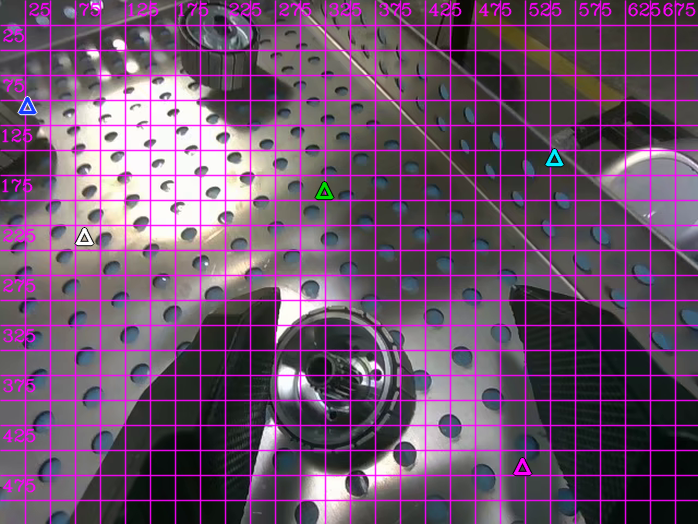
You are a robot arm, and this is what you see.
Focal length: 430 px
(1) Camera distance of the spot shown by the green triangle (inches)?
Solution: 6.4
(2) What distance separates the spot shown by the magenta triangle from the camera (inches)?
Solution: 4.3
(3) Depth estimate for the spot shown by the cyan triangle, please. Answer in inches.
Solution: 5.2
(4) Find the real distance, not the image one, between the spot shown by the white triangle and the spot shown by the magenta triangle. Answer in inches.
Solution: 6.6
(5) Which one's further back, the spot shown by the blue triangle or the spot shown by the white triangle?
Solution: spot shown by the blue triangle
